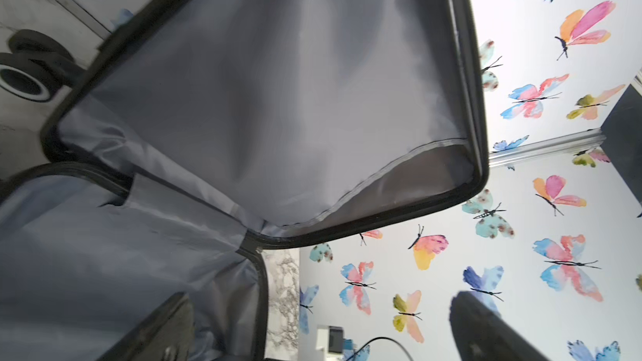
Along the approach vector, what's the offset from the TCP to the wheel at pixel [11, 71]? Answer in a sentence. Answer: The fingertips would come level with the wheel at pixel [11, 71] after a forward move of 8.2 inches.
vertical gripper-frame offset to the wheel at pixel [11, 71]? Answer in a sentence. Answer: In the end effector frame, the vertical misalignment between the approach axis and the wheel at pixel [11, 71] is 1.5 inches up.
What's the horizontal offset of the wheel at pixel [11, 71] from the tool tip in this view? Answer in a sentence. Answer: Laterally, the wheel at pixel [11, 71] lies away from the gripper tips by 12.1 inches to the left.
